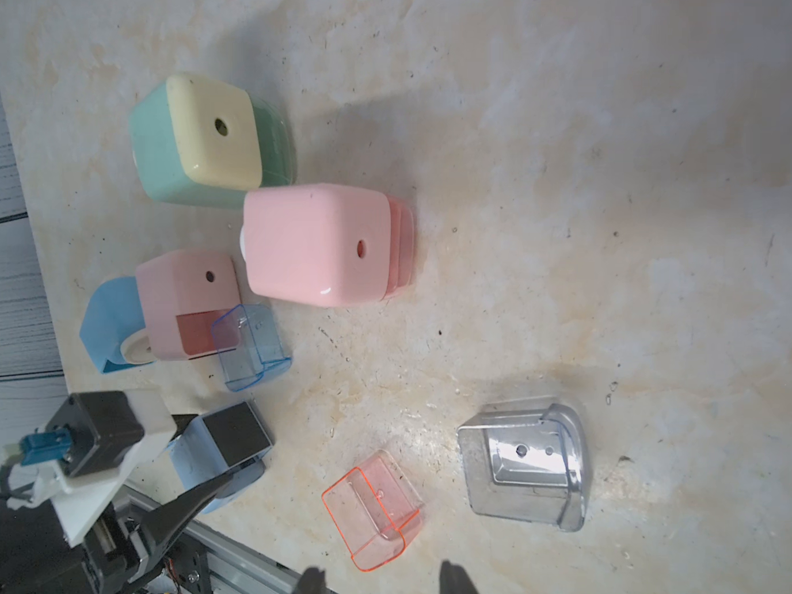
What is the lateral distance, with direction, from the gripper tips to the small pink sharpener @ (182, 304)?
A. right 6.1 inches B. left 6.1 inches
B. left 6.1 inches

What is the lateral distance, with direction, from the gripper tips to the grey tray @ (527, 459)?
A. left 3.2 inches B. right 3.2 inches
B. right 3.2 inches

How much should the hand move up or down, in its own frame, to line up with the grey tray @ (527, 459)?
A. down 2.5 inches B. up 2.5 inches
A. down 2.5 inches

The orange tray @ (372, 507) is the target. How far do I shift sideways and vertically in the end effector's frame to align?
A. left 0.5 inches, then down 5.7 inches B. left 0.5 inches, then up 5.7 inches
A. left 0.5 inches, then down 5.7 inches

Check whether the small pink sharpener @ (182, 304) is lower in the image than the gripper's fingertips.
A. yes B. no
B. no

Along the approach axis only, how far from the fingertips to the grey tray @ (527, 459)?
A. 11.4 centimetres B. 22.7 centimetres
A. 11.4 centimetres

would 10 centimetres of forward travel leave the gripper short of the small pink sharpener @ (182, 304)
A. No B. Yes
B. Yes

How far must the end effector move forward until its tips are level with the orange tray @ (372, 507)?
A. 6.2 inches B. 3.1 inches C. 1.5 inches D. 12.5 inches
A. 6.2 inches

